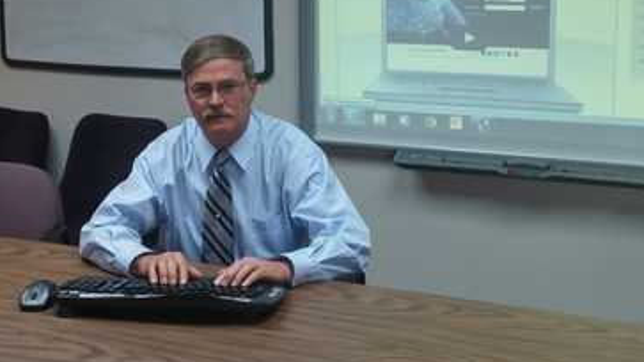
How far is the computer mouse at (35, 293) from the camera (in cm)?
172.3
